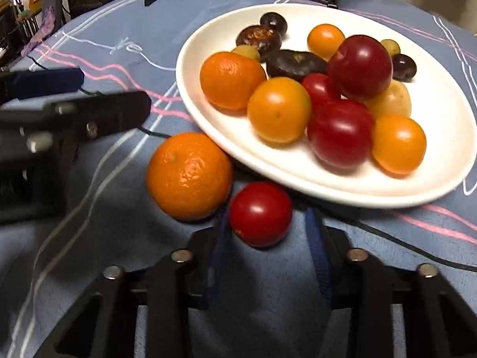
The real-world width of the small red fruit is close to 0.03 meters.
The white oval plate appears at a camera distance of 0.17 meters.
